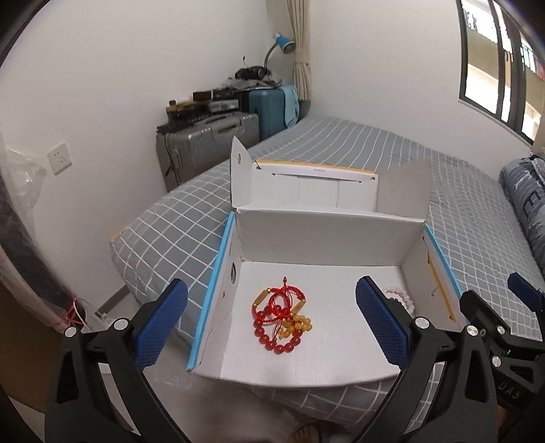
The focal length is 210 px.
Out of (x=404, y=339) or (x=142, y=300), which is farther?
(x=142, y=300)

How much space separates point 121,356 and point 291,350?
0.26m

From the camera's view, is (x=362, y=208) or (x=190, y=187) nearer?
(x=362, y=208)

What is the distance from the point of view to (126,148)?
0.68 metres

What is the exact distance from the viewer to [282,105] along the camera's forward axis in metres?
1.03

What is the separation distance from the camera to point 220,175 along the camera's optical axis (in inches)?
24.91

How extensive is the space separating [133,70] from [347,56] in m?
1.16

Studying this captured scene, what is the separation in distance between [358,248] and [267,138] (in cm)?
87.3

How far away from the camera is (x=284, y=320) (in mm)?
293

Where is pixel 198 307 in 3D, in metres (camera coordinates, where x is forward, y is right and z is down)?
(0.314, -0.122, 0.138)

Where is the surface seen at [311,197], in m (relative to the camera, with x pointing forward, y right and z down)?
(0.531, 0.104, -0.068)

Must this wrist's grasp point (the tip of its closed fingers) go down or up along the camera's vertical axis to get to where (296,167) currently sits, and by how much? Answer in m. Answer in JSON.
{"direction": "up", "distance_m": 0.181}

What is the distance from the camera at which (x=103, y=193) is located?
0.65m

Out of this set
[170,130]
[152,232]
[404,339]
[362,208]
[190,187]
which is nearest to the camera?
[404,339]

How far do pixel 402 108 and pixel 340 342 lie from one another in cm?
129.3

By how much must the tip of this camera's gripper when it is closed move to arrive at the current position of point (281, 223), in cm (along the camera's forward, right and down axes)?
(19.2, 1.5, -3.7)

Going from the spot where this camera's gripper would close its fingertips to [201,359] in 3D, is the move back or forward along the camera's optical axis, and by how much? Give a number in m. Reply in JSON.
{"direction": "forward", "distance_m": 0.035}

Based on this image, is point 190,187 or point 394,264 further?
point 190,187

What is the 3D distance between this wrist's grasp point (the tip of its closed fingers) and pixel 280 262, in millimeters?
257

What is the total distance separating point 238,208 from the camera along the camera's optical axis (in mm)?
312

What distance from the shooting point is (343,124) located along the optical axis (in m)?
1.11

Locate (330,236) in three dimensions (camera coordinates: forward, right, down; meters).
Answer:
(0.335, 0.097, 0.020)

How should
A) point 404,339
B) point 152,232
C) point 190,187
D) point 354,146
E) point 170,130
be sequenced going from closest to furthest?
1. point 404,339
2. point 152,232
3. point 190,187
4. point 170,130
5. point 354,146

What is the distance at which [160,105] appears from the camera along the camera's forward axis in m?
0.72

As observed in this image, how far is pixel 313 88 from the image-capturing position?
1160 millimetres

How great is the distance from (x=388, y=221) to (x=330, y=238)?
0.10 m

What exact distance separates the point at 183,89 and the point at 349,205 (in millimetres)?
881
